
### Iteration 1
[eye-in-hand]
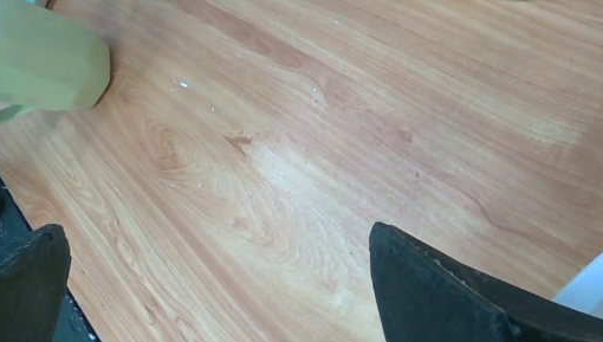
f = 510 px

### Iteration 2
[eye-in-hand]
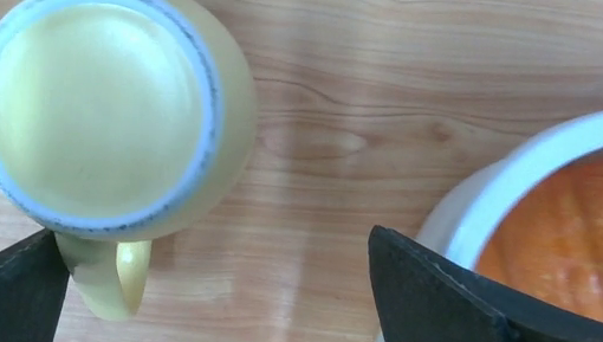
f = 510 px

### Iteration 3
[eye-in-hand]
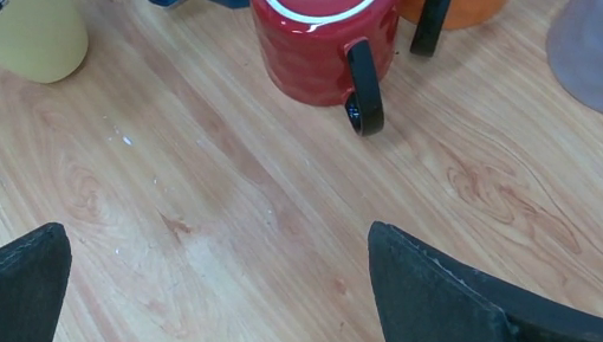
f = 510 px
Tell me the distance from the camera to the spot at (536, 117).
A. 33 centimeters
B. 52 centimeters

A

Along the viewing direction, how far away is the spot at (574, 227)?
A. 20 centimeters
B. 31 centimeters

B

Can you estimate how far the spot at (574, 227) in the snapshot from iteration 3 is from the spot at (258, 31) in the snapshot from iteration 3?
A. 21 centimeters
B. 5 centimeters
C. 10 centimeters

A

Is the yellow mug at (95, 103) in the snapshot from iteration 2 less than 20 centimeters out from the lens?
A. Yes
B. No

A

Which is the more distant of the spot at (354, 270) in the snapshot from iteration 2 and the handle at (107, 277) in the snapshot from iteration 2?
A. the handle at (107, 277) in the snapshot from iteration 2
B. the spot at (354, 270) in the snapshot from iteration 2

B

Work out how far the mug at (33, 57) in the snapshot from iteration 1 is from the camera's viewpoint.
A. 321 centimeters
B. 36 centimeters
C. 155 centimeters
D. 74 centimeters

B

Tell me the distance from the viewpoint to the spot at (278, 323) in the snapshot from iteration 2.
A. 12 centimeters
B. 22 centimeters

B

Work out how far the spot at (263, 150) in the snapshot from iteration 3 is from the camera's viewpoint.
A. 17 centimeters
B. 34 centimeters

B

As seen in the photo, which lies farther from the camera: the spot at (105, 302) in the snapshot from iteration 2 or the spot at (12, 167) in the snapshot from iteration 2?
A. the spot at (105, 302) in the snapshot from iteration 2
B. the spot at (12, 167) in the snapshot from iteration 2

A

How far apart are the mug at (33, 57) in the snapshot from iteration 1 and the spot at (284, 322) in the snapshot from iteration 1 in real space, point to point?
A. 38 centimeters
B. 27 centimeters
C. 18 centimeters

B

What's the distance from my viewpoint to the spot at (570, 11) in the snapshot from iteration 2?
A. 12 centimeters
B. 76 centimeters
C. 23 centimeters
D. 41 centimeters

C

